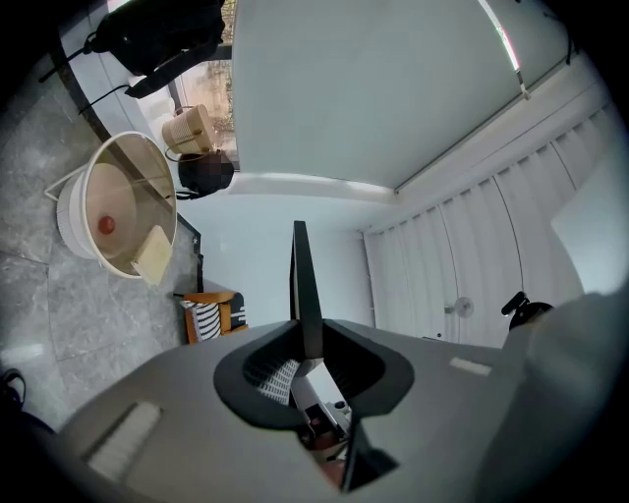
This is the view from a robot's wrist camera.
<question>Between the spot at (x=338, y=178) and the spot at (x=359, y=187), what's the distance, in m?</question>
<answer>I get 0.277 metres.</answer>
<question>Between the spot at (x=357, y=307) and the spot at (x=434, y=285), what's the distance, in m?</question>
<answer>I get 1.285 metres.</answer>
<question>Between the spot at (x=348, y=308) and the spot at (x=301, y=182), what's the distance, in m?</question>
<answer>I get 2.052 metres.</answer>
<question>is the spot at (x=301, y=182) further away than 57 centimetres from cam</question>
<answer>Yes</answer>
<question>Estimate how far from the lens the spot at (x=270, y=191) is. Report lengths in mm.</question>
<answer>It's roughly 1221 millimetres from the lens.</answer>
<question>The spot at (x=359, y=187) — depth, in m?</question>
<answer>That's 1.551 metres.</answer>
